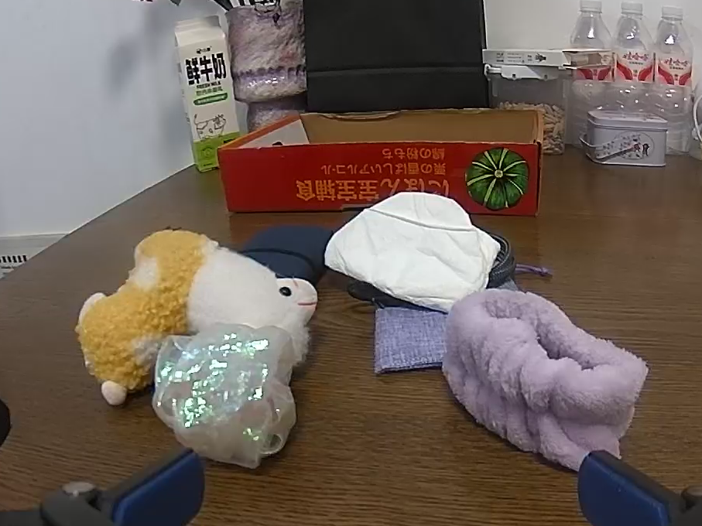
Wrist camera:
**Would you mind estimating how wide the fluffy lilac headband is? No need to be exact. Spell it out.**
Fifty-eight millimetres.

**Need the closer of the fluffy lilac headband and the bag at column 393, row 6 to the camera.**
The fluffy lilac headband.

